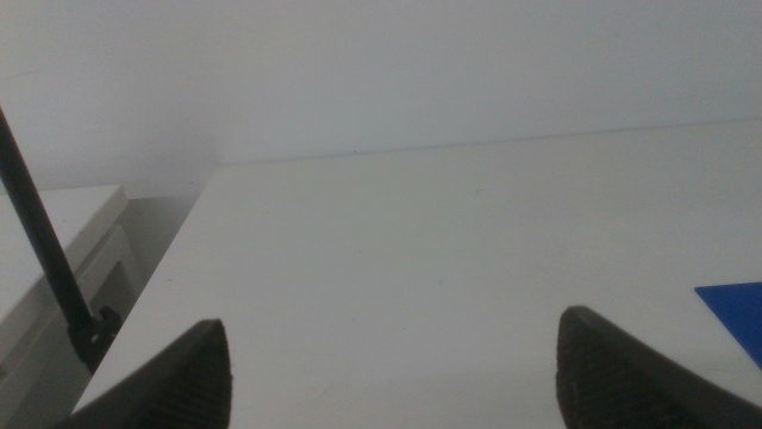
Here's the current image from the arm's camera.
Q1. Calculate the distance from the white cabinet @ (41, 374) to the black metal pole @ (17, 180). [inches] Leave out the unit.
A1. 6.6

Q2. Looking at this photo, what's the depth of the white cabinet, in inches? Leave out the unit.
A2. 17.7

